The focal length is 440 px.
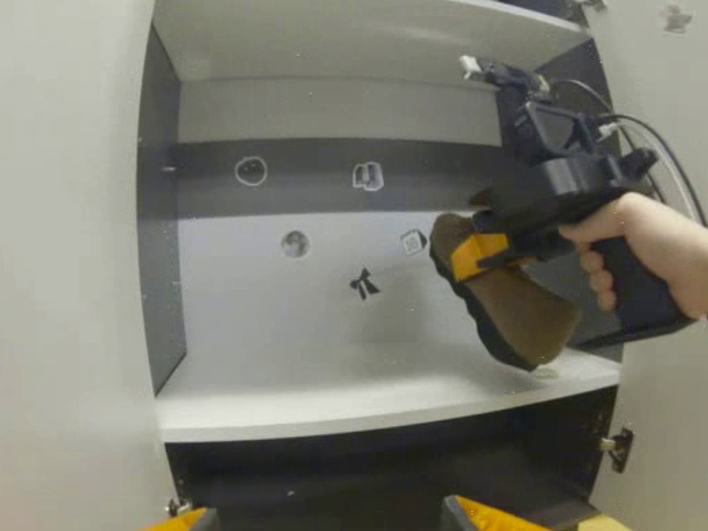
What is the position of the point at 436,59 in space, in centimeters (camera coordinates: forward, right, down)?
(52.4, 11.6, -31.9)

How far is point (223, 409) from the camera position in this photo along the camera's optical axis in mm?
353

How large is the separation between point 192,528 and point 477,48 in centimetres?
60.4

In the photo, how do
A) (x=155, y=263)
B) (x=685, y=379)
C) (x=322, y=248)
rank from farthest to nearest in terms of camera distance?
(x=322, y=248) → (x=155, y=263) → (x=685, y=379)

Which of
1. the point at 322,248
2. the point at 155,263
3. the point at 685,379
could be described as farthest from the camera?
the point at 322,248

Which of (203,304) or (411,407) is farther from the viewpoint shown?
(203,304)

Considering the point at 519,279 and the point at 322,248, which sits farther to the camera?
the point at 322,248

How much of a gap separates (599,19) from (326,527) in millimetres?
741

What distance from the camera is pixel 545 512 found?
0.380m

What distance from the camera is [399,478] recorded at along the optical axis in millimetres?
492

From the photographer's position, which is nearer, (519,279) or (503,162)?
(519,279)

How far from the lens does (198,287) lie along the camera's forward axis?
538 mm

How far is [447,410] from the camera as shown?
35.5 cm

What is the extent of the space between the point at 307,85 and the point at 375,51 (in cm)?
11.8

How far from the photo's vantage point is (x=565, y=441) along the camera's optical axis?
47.3cm

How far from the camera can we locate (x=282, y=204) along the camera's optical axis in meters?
0.561

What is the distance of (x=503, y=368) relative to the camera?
45.0cm

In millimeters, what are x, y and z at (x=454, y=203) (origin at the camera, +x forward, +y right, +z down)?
(613, 145, -103)

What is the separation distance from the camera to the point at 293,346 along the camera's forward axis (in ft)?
1.852

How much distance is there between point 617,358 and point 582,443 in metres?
0.131

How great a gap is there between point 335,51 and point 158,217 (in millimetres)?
321

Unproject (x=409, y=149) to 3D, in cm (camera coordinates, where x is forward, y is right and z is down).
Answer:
(59.8, 8.0, -18.9)

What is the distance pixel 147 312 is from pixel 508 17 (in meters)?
0.535
